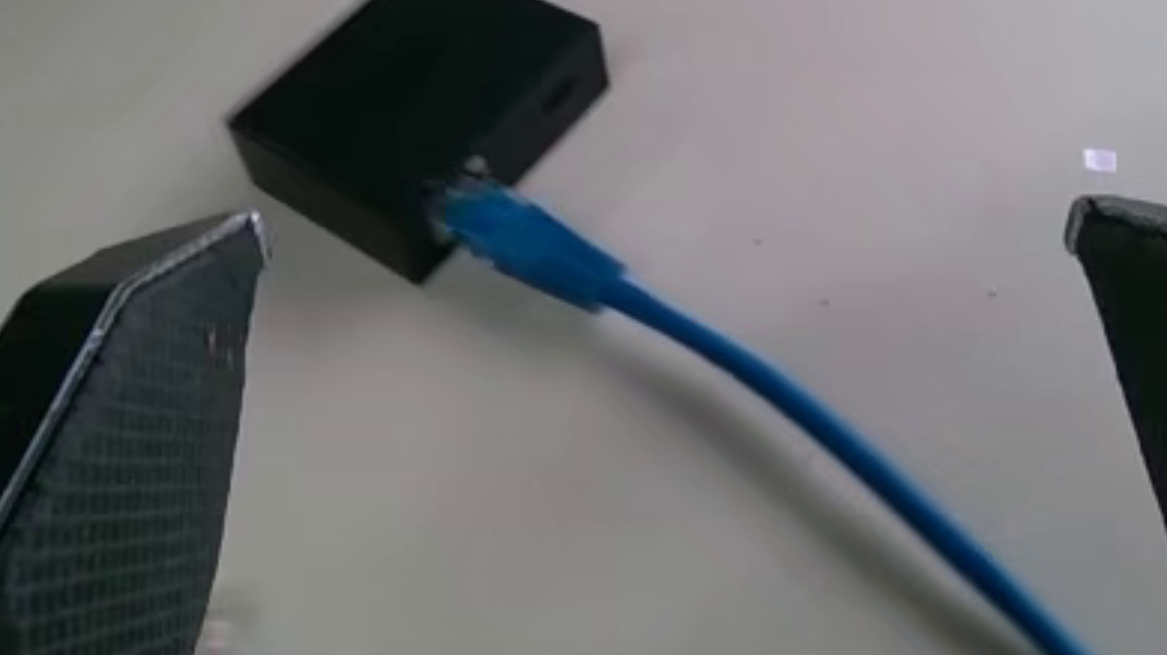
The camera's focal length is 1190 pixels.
- The plugged connector or the small black box at [453, 67]: which is more compact in the real world?
= plugged connector
- For reaching the small black box at [453, 67], does the plugged connector go up or down in the picture?
= up
